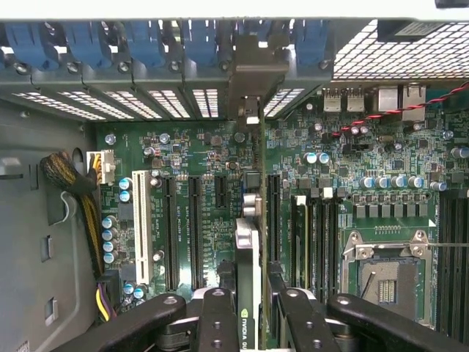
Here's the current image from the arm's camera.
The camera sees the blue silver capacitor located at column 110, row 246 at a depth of 8.7 in.
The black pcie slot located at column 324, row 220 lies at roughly 9.1 in from the camera.
